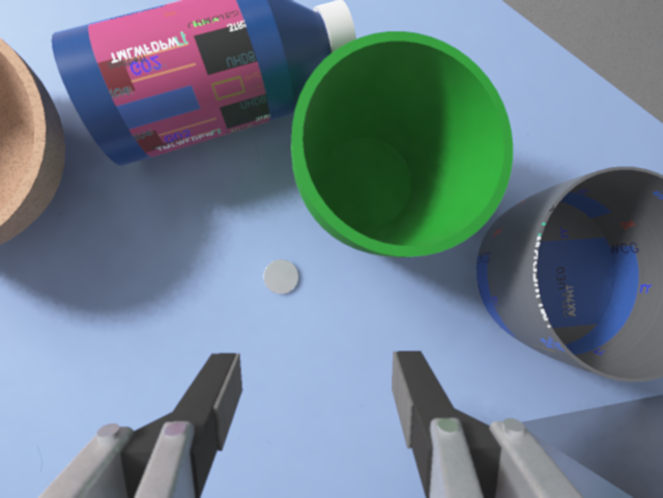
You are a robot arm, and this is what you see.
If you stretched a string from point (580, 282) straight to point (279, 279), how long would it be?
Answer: 18.4 centimeters
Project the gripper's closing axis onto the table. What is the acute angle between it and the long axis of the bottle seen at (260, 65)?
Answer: 20 degrees
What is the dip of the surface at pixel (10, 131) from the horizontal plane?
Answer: 0 degrees
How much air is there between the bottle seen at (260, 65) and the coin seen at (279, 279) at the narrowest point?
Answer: 7.2 centimeters
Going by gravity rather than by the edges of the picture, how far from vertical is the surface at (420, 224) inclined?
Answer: 17 degrees
